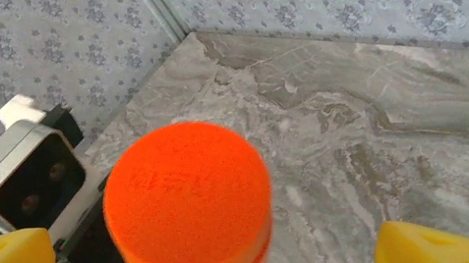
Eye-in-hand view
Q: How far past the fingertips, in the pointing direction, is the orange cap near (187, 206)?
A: 15mm
